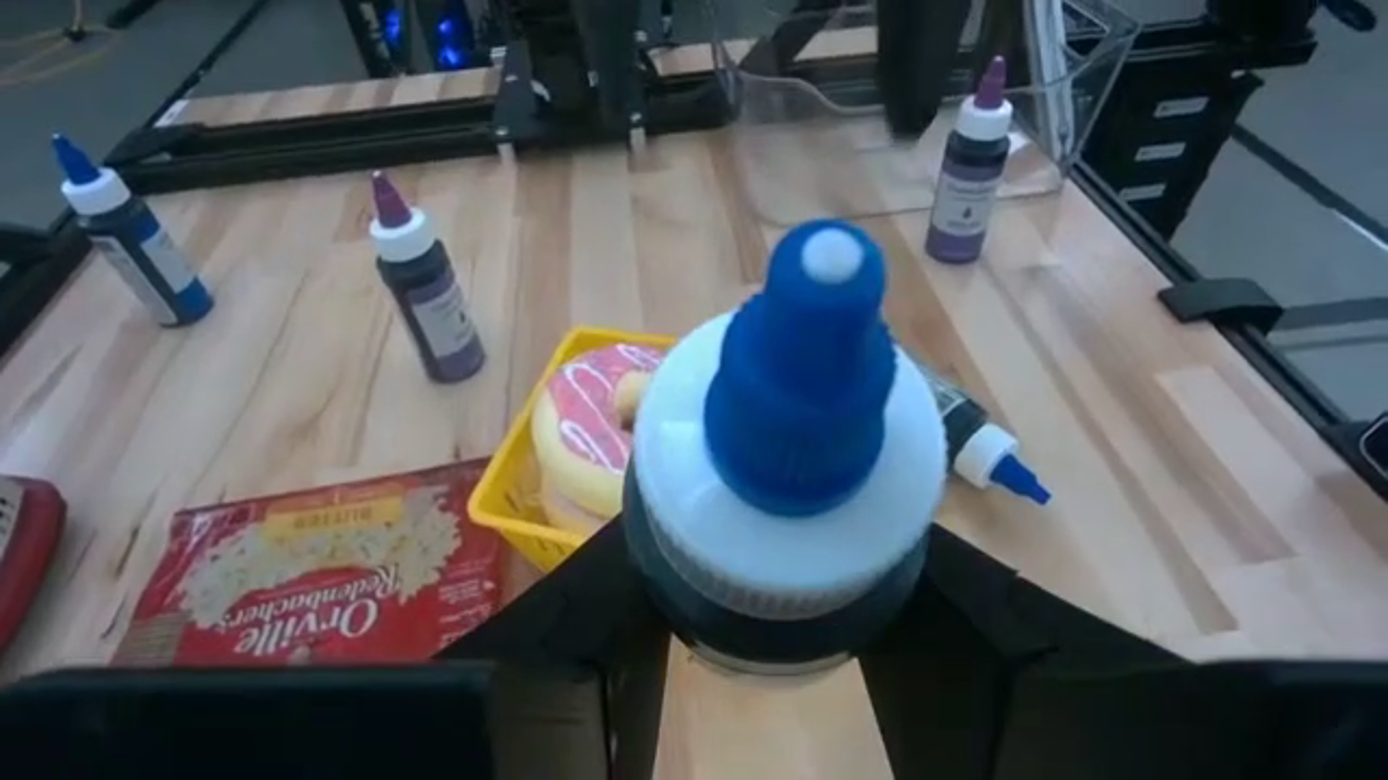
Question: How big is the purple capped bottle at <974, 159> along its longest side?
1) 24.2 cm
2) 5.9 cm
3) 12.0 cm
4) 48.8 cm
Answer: 3

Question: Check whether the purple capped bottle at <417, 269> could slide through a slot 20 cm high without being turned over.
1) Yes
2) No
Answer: 1

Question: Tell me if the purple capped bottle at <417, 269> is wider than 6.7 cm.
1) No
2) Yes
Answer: 1

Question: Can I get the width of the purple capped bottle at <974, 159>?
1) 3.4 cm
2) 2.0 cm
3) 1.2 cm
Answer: 1

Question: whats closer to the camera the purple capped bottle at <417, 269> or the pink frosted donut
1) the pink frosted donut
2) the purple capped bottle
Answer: 1

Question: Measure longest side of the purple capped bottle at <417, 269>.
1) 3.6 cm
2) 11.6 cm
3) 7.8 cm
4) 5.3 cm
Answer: 2

